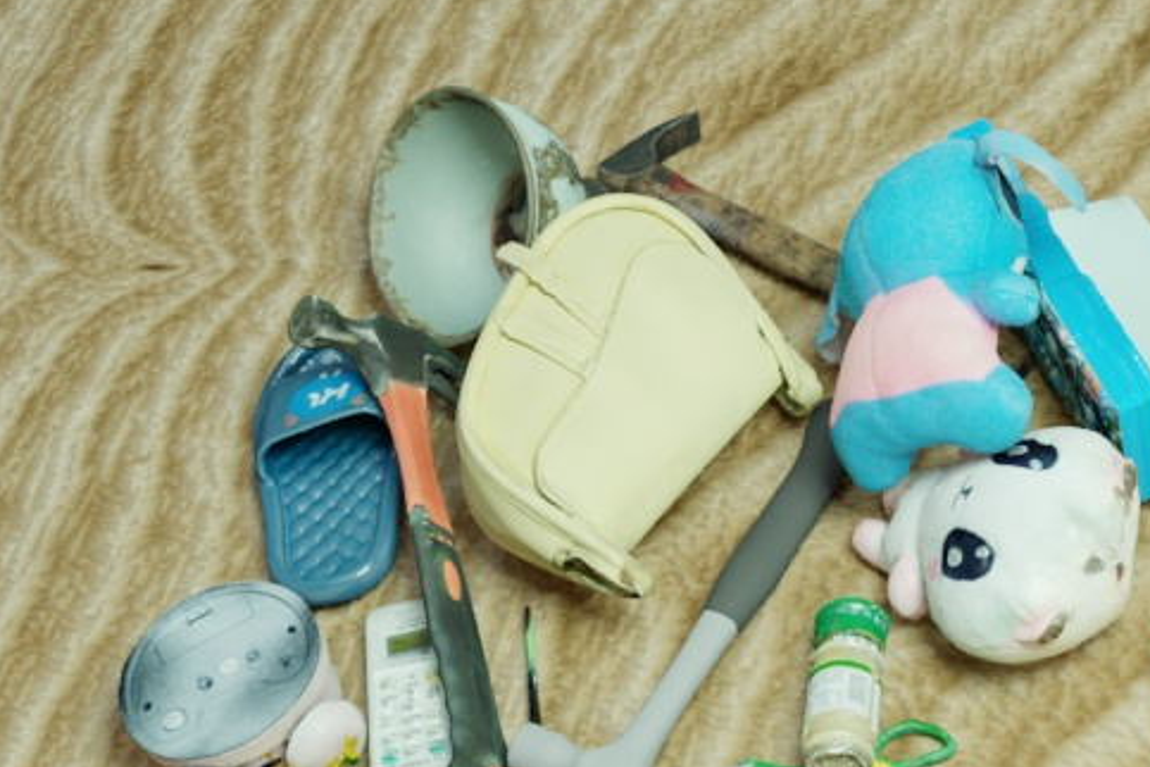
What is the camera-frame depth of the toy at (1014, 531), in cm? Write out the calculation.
Edge pixels: (851, 545), (1137, 545)
Real size across the line of sight ≈ 15.4 cm
Size in pixels = 1137 − 851 = 286 px
Focal length ≈ 2180 px
Depth = focal length × real size ÷ size in pixels = 2180 × 15.4 ÷ 286 = 117.4 cm
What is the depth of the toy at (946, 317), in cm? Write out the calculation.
Edge pixels: (982, 121), (891, 490)
Real size across the line of sight ≈ 20.7 cm
Size in pixels = √((982 − 891)² + (490 − 121)²) = 380 px
Depth = focal length × real size ÷ size in pixels = 2180 × 20.7 ÷ 380 = 118.8 cm
